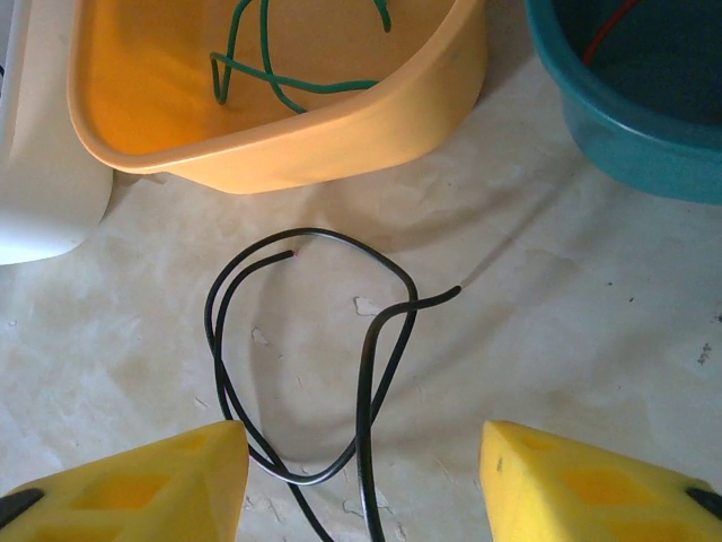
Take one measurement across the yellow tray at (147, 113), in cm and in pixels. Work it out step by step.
Real span ≈ 15.4 cm
Edge pixels: (69, 96), (476, 96)
Span in pixels = 476 - 69 = 407 px
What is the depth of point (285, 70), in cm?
21.2
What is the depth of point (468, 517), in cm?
15.2
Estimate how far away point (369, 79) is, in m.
0.193
